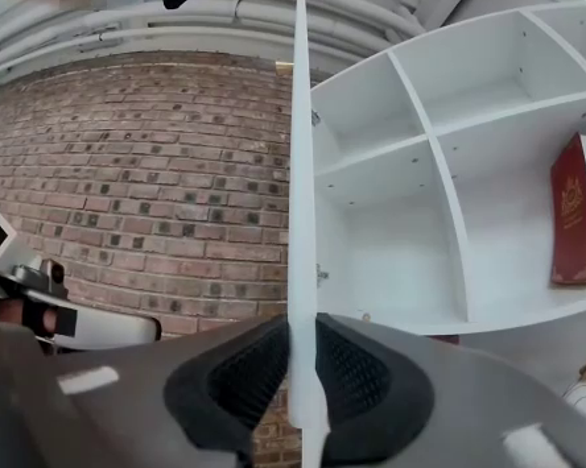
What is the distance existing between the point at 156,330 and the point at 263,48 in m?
1.335

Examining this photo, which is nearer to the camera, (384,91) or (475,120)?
(475,120)

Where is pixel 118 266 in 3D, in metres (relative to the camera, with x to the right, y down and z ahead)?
(-0.554, 0.115, 0.523)

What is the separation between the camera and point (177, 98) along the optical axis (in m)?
0.713

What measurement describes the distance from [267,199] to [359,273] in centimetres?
39.1

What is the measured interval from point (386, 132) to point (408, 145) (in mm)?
326

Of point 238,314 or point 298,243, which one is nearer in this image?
point 298,243

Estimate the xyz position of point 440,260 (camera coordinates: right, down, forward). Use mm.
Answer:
(361, 72, 424)

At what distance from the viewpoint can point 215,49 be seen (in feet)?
2.766

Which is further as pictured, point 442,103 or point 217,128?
point 217,128

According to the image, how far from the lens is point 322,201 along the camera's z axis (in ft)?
1.641

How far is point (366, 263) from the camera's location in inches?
21.73

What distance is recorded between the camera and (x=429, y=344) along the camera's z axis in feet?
0.212

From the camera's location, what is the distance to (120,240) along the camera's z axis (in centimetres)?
54.4

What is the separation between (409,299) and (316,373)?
18.01 inches

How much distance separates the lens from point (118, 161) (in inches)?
23.37

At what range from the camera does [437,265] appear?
1.400 feet

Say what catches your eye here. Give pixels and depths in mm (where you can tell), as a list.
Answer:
- open shelves [466, 204]: 400 mm
- red book [569, 207]
- cabinet door [301, 207]: 122 mm
